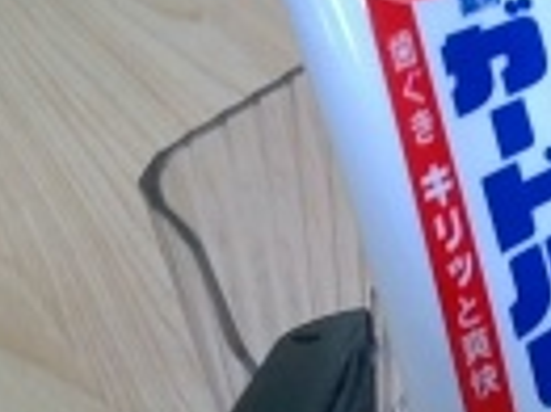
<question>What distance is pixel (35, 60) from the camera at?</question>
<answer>The camera is 0.322 m from pixel (35, 60).</answer>
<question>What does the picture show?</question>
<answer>A white tube with a red band and blue Japanese lettering is seen close up over a light wood-grain surface, with a dark gripper-like part at the bottom and a thin dark outline behind it.</answer>
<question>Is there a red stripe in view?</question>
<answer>Yes, a red stripe is in view.</answer>
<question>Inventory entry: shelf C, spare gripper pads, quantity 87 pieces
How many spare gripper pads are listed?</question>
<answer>The entry lists 87 pieces.</answer>
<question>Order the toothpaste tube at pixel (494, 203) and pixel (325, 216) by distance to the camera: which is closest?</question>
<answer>The toothpaste tube at pixel (494, 203) is closer.</answer>
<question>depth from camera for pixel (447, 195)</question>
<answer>I'd estimate 0.128 m.</answer>
